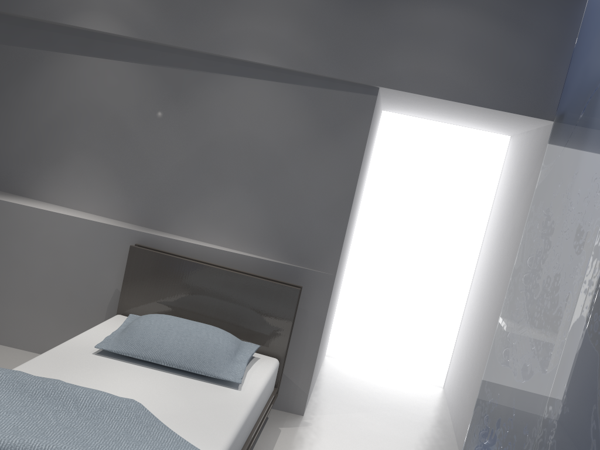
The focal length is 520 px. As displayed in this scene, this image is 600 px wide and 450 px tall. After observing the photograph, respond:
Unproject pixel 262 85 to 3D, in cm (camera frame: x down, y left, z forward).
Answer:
(-81, 22, 302)

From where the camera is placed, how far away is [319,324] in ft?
10.2

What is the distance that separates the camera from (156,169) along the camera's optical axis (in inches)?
125

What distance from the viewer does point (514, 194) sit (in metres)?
3.31

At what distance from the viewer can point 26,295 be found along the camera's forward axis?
319cm

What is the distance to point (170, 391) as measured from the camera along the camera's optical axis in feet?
7.44

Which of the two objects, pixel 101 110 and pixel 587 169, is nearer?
pixel 587 169

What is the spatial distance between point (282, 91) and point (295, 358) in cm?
158

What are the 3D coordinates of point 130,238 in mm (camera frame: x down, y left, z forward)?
(79, 1012, 3100)

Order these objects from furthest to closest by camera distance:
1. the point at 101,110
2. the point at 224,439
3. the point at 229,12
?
the point at 101,110
the point at 229,12
the point at 224,439

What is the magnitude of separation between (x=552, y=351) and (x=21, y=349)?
2984 mm

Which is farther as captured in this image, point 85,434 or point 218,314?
point 218,314

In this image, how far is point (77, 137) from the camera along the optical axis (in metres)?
3.25

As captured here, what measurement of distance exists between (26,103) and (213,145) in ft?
4.15

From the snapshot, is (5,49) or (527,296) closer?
(527,296)

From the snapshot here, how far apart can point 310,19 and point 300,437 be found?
234 centimetres

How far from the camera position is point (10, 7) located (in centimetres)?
313

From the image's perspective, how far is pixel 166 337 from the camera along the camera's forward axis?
2.52m

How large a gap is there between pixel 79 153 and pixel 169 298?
1104 mm

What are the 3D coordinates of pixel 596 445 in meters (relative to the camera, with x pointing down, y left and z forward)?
(0.63, -0.84, 1.48)

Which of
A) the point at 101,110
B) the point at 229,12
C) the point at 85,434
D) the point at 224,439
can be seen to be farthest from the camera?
the point at 101,110

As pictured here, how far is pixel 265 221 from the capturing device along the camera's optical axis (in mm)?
3095

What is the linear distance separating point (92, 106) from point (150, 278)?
3.72ft
